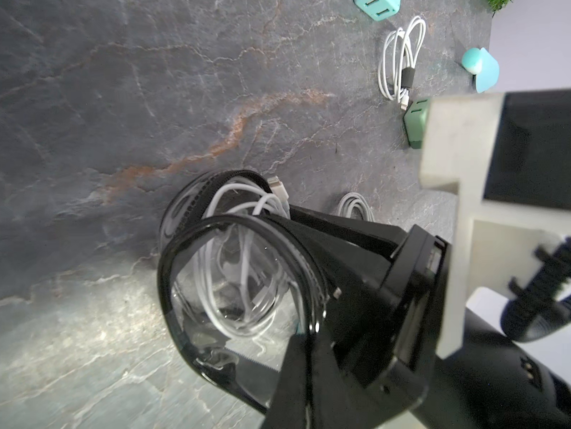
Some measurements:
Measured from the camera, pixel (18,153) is 10.2 centimetres away.
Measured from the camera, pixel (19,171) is 10.3 centimetres away.
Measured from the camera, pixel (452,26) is 34.4 centimetres away.
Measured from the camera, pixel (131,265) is 13.1 centimetres away.
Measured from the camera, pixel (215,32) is 14.0 centimetres away.
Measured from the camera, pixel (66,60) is 10.6 centimetres away.
